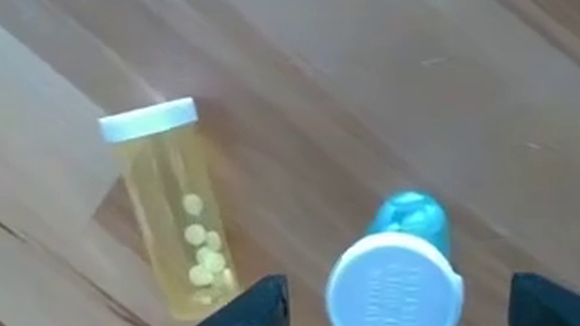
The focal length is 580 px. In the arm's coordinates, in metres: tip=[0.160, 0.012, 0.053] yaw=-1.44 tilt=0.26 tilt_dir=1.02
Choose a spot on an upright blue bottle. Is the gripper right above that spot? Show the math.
Upright blue bottle: at (394, 291)
Spot straight below the gripper: (410, 297)
Gap right in the picture ≈ -0.003 m
Gap up in the picture ≈ 0.001 m
Picture right, in the arm's axes = (cos(yaw), sin(yaw)) = (cos(-1.44), sin(-1.44)) = (0.130, -0.991)
Picture up, in the arm's axes = (-sin(yaw), cos(yaw)) = (0.991, 0.130)
Move = gap right × picture right + gap up × picture up = -0.003 × (0.130, -0.991) + 0.001 × (0.991, 0.130) = (0.001, 0.003) m
New position = tip + move = (0.160, 0.012) + (0.001, 0.003) = (0.161, 0.015) m
Distance to move = √(0.001² + 0.003²) = 0.003 m
Lined up (within 0.02 m)? 0.003 < 0.02, so yes
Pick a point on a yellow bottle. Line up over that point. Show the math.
Yellow bottle: at (172, 215)
Spot straight below the gripper: (410, 297)
Gap right in the picture ≈ -0.082 m
Gap up in the picture ≈ -0.001 m
Picture right, in the arm's axes = (cos(yaw), sin(yaw)) = (cos(-1.44), sin(-1.44)) = (0.130, -0.991)
Picture up, in the arm's axes = (-sin(yaw), cos(yaw)) = (0.991, 0.130)
Move = gap right × picture right + gap up × picture up = -0.082 × (0.130, -0.991) + (-0.001) × (0.991, 0.130) = (-0.012, 0.081) m
New position = tip + move = (0.160, 0.012) + (-0.012, 0.081) = (0.148, 0.093) m
Distance to move = √((-0.012)² + 0.081²) = 0.082 m
Lined up already (within 0.02 m)? 0.082 ≥ 0.02, so no
